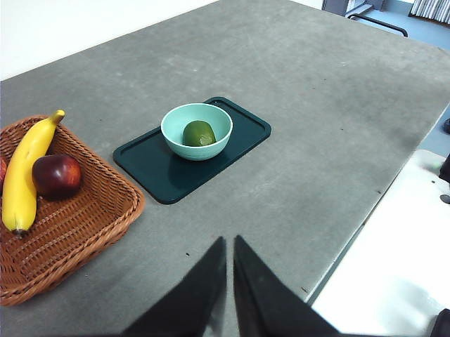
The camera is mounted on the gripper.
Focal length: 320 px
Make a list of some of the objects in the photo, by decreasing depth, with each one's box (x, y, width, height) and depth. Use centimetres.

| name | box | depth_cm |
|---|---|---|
| mint green bowl | [161, 103, 72, 58] | 56.2 |
| green avocado | [183, 120, 33, 27] | 53.4 |
| dark green tray | [113, 97, 158, 107] | 52.8 |
| dark red apple | [0, 157, 7, 37] | 47.7 |
| dark red apple | [32, 154, 50, 46] | 44.5 |
| brown wicker basket | [0, 116, 145, 189] | 44.0 |
| yellow banana | [1, 110, 64, 127] | 43.0 |

